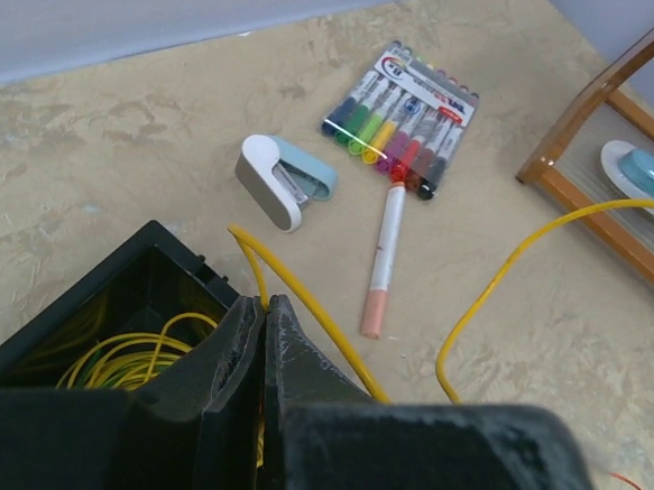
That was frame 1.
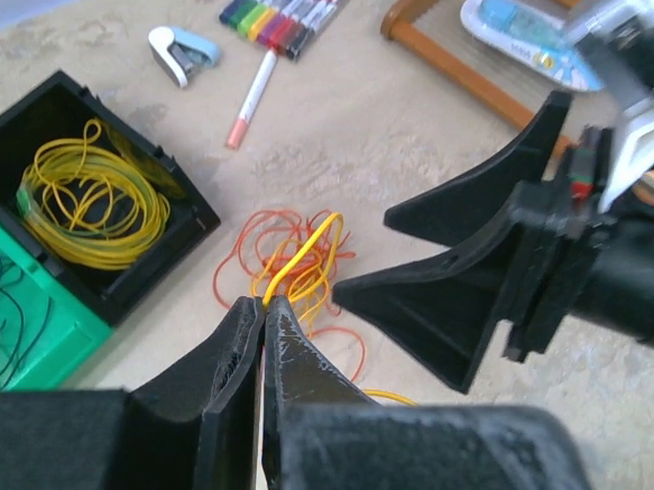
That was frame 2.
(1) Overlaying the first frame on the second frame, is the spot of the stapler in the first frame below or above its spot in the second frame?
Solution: below
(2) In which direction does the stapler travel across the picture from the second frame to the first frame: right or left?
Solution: right
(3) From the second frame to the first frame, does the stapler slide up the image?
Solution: no
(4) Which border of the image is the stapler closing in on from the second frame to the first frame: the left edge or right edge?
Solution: right edge
